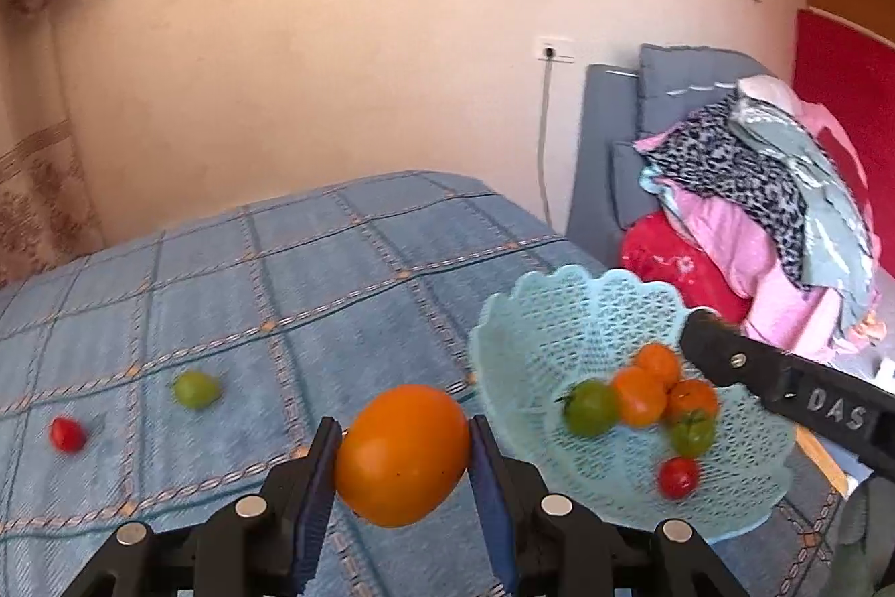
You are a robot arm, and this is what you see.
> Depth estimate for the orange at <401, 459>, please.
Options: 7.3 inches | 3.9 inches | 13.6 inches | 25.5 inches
3.9 inches
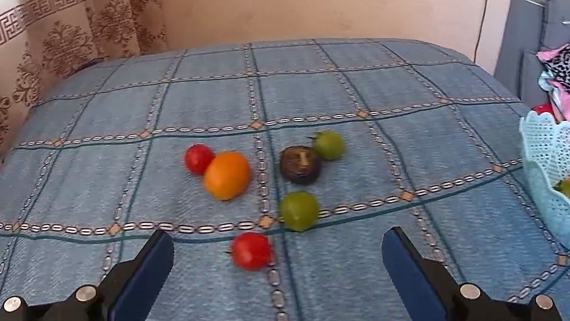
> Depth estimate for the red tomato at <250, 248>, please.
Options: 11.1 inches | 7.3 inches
7.3 inches
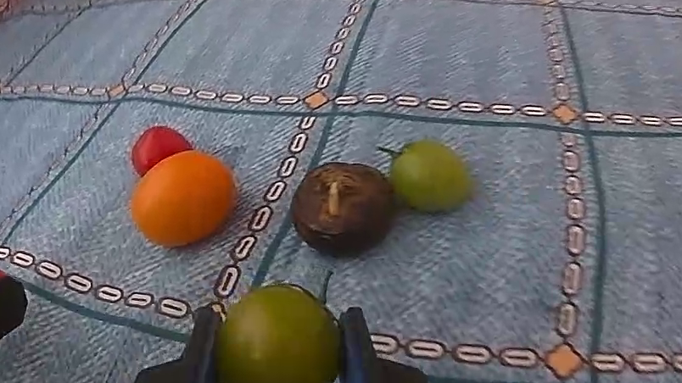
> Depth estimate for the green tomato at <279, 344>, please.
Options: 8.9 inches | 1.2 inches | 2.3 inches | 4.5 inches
4.5 inches
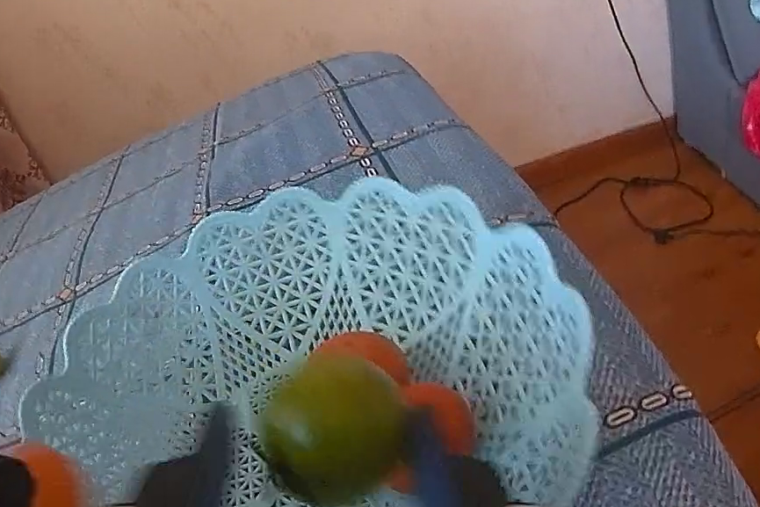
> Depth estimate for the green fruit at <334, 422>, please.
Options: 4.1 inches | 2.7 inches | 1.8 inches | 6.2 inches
4.1 inches
